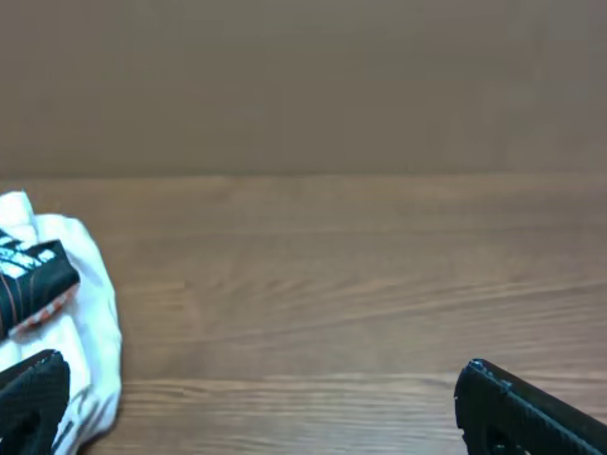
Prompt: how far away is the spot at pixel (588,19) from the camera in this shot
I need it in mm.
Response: Somewhere near 568 millimeters.

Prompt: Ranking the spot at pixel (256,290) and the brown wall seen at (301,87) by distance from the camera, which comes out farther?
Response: I'd go with the brown wall seen at (301,87).

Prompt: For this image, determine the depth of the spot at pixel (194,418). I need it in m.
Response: Depth: 0.308 meters.

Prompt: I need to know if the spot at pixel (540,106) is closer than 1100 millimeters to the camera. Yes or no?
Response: Yes

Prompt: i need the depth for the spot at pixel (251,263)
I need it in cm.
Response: Roughly 46.8 centimeters from the viewpoint.

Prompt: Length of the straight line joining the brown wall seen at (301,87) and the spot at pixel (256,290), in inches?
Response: Straight line: 12.2 inches.

